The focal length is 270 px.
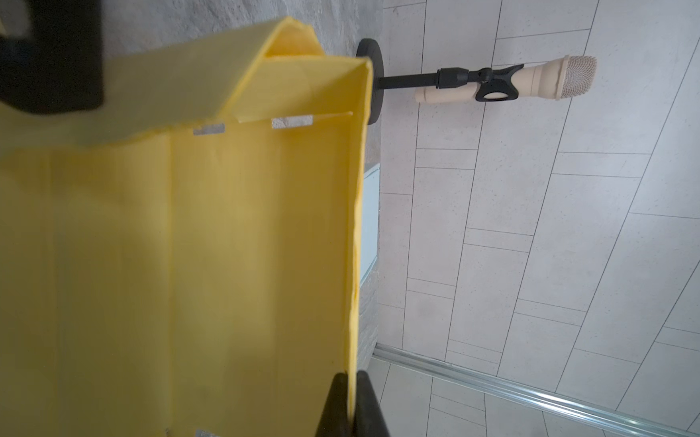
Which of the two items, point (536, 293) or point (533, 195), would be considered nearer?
point (533, 195)

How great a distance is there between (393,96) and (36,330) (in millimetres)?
590

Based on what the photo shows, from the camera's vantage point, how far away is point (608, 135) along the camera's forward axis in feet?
1.60

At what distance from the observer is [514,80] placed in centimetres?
39.4

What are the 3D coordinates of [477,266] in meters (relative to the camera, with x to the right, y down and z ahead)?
(0.304, 0.112, 0.645)

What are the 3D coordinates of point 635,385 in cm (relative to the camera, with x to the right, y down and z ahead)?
(65.7, 35.9, 61.1)

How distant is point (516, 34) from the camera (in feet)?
1.59

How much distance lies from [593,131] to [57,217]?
68.4 cm

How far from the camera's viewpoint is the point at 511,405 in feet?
2.26

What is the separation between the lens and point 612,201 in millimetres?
516

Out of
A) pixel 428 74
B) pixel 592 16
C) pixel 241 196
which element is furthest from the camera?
pixel 592 16

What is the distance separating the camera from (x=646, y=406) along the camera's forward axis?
617 mm

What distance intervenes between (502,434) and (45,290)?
854 mm

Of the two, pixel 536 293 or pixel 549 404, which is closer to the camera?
pixel 536 293

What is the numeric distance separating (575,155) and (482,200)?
16.8cm

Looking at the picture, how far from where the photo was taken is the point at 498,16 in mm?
484

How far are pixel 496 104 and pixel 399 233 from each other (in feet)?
1.05

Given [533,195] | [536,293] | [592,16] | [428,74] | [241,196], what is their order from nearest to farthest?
[241,196] → [428,74] → [592,16] → [533,195] → [536,293]

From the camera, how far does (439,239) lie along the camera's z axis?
0.65m

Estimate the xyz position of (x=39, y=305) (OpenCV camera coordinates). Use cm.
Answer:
(-11.8, 3.1, 9.8)

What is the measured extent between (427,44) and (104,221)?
57.4 centimetres

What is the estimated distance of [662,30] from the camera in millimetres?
430

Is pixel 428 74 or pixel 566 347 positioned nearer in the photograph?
pixel 428 74
